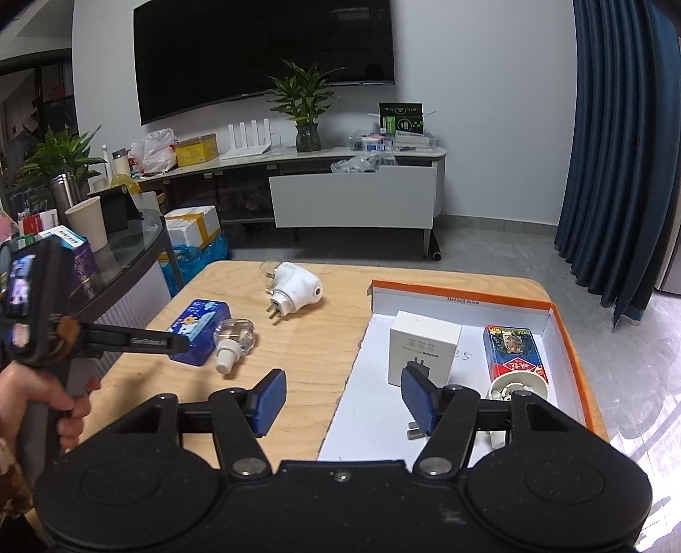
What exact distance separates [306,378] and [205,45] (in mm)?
1659

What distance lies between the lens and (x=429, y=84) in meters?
1.190

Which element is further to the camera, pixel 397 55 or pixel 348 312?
pixel 397 55

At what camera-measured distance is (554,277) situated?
1.180 m

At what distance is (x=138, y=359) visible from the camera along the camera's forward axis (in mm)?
338

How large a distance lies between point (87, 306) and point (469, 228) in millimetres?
1669

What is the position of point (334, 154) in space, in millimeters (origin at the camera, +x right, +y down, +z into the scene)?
(-32, -559, 1157)

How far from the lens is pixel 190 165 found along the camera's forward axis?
4.423 feet

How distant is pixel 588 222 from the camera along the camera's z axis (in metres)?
1.045

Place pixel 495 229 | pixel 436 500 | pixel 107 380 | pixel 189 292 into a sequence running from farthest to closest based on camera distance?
pixel 495 229 → pixel 189 292 → pixel 107 380 → pixel 436 500

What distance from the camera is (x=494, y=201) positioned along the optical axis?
148.6 cm

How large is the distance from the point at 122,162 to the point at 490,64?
1.905 meters

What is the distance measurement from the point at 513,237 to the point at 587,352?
87.7cm

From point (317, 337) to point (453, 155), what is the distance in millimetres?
1376

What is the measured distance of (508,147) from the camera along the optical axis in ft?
4.255

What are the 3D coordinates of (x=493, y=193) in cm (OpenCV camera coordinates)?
(78.7, -53.9, 146.1)

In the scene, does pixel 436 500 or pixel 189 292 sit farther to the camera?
pixel 189 292

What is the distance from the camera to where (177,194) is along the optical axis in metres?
1.329

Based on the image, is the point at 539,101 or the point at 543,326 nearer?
the point at 543,326

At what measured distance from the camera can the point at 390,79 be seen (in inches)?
45.62

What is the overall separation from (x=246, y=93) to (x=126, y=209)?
97.7cm

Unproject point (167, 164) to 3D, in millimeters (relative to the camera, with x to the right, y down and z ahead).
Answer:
(-863, -649, 1286)

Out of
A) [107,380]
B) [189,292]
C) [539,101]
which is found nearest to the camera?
[107,380]
